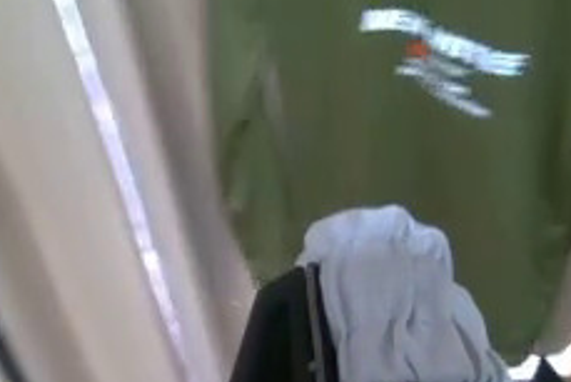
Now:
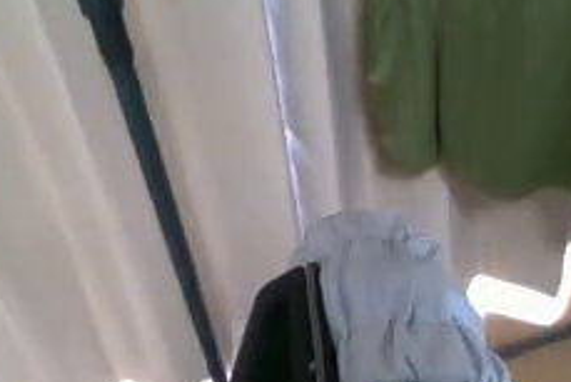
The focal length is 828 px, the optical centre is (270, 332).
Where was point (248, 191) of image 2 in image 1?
[119, 310]
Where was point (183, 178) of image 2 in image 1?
[57, 297]
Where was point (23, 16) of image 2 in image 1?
out of view
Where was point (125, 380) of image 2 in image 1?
out of view
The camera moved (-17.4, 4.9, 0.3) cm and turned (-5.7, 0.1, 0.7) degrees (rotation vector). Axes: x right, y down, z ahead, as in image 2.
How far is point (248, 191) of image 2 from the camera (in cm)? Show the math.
In image 1: (119, 310)
Lens distortion: small
Corrected for the turn = (119, 310) rotated by (5.7, -0.1, -0.7) degrees = (116, 229)
Disparity in x = 116 - 248 = -132 px
Pixels from centre = 116 - 270 = -154 px
Depth = (focal length · move right - pixels from centre · move ahead) / disparity = (828 · (-17.4) - (-154) · 0.3) / (-132) = (-14407.2 - (-46.2)) / (-132) = -14361 / (-132) = 108.8 cm
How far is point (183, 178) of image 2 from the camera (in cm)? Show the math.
In image 1: (57, 297)
Lens distortion: small
Corrected for the turn = (57, 297) rotated by (5.7, -0.1, -0.7) degrees = (53, 216)
Disparity in x = 53 - 183 = -130 px
Pixels from centre = 53 - 270 = -217 px
Depth = (focal length · move right - pixels from centre · move ahead) / disparity = (828 · (-17.4) - (-217) · 0.3) / (-130) = (-14407.2 - (-65.1)) / (-130) = -14342.1 / (-130) = 110.3 cm
